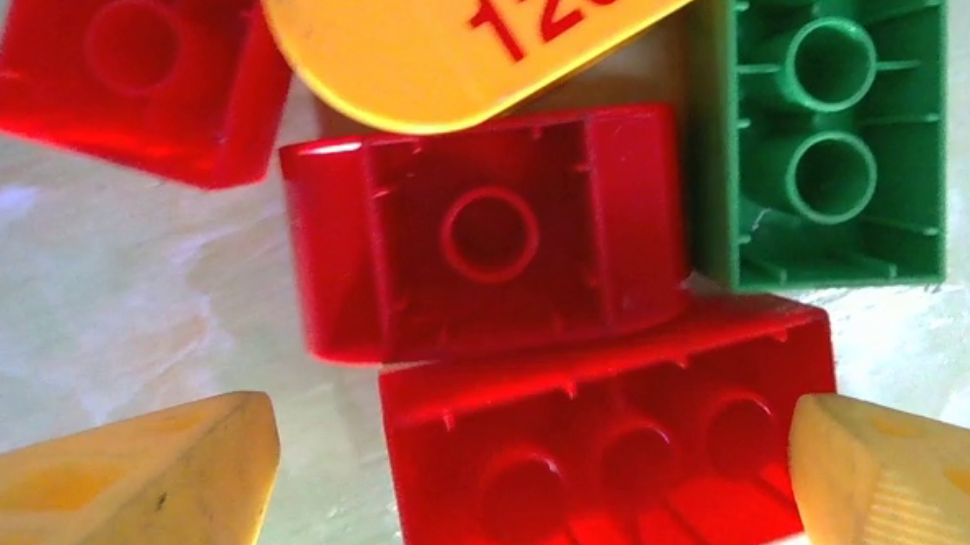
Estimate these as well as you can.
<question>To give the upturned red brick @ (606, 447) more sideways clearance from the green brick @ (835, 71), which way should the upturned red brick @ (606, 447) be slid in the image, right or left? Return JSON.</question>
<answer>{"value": "left"}</answer>
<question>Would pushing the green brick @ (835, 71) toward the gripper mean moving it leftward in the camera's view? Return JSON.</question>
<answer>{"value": "yes"}</answer>
